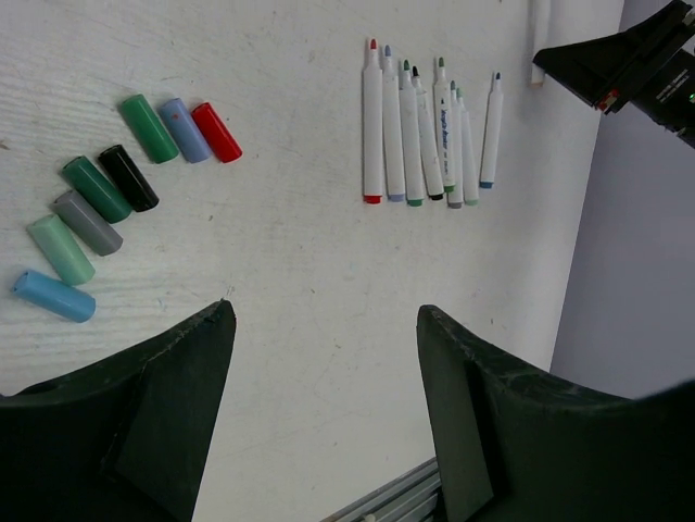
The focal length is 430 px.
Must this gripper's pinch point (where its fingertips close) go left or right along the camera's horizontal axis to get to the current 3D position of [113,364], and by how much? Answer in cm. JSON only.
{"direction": "left", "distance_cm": 4.3}

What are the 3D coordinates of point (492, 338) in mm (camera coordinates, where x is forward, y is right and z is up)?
(537, 193, -93)

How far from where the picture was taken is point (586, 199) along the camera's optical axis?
735mm

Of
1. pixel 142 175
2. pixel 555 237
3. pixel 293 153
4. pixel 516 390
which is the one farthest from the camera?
pixel 555 237

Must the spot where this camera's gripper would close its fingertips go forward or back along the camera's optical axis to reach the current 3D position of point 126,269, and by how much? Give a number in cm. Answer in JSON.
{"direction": "forward", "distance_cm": 5.9}

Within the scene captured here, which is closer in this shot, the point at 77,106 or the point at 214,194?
the point at 77,106

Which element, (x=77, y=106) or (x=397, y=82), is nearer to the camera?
(x=77, y=106)

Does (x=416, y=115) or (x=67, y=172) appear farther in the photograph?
(x=416, y=115)

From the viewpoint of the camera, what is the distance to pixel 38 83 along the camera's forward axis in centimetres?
17.0

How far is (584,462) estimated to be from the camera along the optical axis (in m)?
0.052

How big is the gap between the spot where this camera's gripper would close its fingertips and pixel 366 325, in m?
0.207

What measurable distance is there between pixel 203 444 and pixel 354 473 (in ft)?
0.983

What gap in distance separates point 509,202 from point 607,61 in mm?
165

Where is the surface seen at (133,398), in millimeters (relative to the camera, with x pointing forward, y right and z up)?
(79, -39, -25)

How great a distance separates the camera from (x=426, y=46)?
33.8 cm

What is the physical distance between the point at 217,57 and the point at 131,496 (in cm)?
20.8

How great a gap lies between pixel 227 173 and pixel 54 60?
0.090 meters

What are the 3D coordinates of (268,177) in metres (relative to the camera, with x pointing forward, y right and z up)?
(0.257, -0.043, 0.052)

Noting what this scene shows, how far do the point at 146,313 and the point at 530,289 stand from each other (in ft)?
1.741

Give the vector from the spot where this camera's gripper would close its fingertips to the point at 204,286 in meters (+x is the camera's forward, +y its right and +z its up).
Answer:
(0.091, -0.071, 0.005)

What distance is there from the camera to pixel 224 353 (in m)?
0.139

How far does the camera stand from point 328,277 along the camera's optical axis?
0.309 m

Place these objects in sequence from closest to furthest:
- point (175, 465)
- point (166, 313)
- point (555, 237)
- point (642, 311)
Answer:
1. point (175, 465)
2. point (166, 313)
3. point (555, 237)
4. point (642, 311)

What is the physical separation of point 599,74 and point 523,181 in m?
0.137

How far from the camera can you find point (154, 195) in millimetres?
203

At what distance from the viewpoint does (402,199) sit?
0.336 metres

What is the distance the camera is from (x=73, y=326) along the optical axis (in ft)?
0.644
